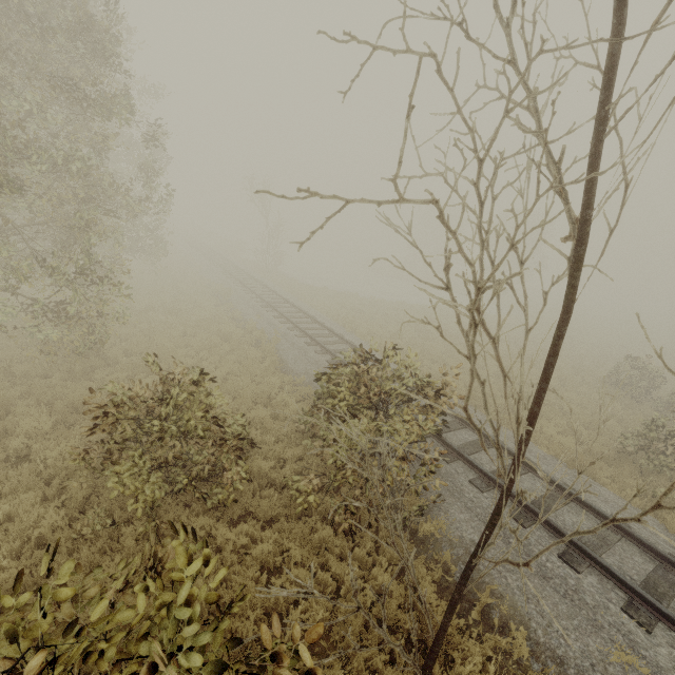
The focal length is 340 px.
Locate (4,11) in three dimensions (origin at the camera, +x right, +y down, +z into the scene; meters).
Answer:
(-7.90, -7.75, 8.02)

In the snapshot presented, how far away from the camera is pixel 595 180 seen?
2439 millimetres

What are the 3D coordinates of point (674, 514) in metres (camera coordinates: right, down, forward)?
(8.58, 4.50, 8.59)

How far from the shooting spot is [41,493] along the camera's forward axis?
20.6 ft

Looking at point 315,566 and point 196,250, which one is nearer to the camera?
point 315,566

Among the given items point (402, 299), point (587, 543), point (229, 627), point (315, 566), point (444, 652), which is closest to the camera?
point (229, 627)

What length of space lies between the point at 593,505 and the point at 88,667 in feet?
30.4

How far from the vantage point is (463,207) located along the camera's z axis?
6.03 ft

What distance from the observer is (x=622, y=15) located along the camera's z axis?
6.63 feet

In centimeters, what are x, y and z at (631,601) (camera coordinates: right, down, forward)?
(498, 448, 572)

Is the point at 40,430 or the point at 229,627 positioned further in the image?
the point at 40,430

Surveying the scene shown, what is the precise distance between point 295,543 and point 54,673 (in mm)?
4348

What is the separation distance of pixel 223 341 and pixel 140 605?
512 inches

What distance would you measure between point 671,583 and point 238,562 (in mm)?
7889

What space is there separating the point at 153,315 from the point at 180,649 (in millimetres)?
15786

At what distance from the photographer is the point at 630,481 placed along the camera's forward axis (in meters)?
9.73

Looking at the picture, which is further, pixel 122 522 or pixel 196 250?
pixel 196 250

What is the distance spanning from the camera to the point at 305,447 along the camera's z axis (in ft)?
28.3

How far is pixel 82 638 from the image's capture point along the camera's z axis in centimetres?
271

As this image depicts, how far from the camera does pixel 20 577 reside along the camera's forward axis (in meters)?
2.28

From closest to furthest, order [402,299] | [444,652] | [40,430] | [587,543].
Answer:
[444,652]
[587,543]
[40,430]
[402,299]
